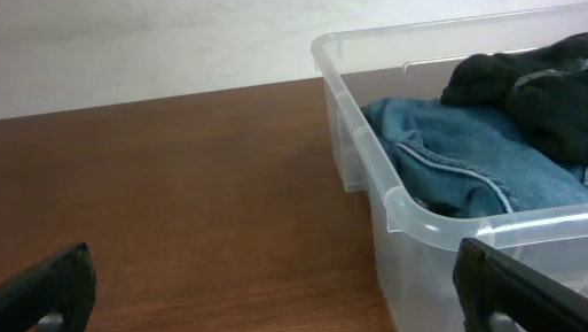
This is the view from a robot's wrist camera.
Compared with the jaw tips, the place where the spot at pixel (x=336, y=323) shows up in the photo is lower.
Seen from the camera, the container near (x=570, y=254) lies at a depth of 165 mm.
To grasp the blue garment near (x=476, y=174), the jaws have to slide right.
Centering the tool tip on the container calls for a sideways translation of 132 mm to the right.
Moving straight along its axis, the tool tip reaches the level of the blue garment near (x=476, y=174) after 90 mm.
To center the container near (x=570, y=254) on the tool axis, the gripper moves 132 mm to the right and 51 mm down.
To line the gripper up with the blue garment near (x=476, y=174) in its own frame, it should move 103 mm to the right and 32 mm down.
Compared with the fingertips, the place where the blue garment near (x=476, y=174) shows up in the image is higher.
